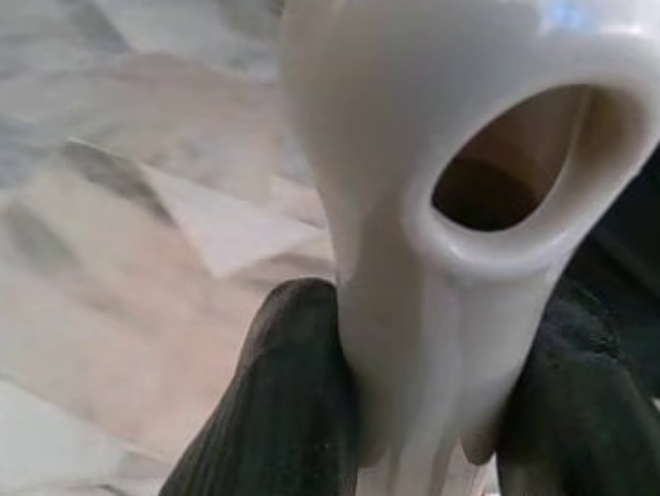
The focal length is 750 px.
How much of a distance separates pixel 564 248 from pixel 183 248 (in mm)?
1040

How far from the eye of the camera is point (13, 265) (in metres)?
0.981

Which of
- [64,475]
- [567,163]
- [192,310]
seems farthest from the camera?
[192,310]

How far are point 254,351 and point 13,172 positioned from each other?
3.615ft

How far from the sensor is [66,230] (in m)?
1.040

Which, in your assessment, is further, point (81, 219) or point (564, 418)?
point (81, 219)

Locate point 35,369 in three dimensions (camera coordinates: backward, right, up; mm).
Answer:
(-902, -353, -148)

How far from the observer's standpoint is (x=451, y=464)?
0.088m

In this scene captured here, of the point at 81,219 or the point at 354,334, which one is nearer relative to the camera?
the point at 354,334

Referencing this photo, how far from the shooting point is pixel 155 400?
91.5 centimetres

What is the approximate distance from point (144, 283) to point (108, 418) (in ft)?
0.671

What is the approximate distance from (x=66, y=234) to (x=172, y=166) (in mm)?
217

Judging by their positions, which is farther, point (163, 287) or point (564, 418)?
point (163, 287)

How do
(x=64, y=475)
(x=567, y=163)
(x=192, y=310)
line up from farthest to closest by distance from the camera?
(x=192, y=310) > (x=64, y=475) > (x=567, y=163)

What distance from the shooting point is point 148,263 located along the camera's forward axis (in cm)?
104.5

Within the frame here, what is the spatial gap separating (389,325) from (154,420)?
882 millimetres

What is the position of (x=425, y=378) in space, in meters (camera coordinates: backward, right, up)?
(-0.073, 0.010, -0.013)

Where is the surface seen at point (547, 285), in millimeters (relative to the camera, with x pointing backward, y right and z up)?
(-67, 20, -4)

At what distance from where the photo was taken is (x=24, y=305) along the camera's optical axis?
95.0cm

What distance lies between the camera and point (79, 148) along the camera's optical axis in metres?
1.153

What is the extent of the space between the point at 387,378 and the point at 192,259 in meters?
1.016

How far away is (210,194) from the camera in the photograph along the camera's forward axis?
117.1 cm

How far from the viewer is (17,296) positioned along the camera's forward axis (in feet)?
3.130
